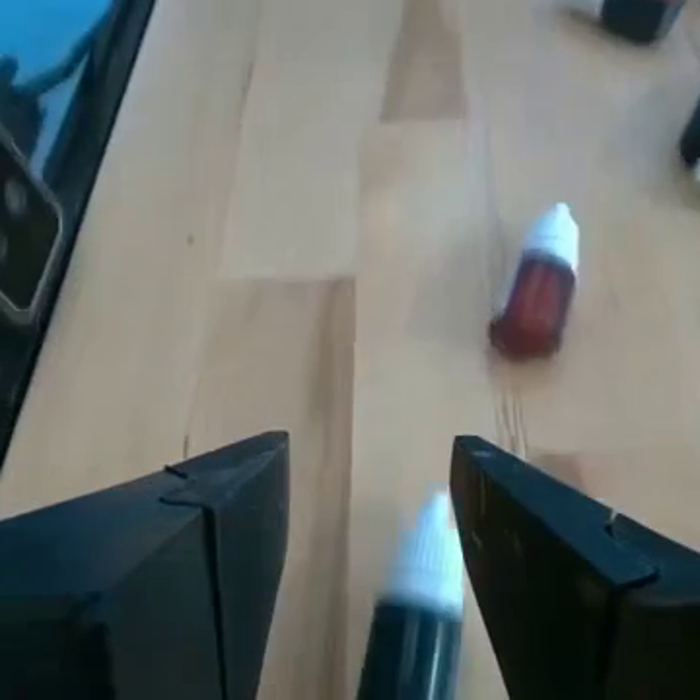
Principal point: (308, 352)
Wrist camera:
**Question:** Report x, y, z in cm for the stray bottle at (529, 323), relative to the camera, with axes x right, y down, z forward.
**Answer:** (5.3, -0.8, 16.0)

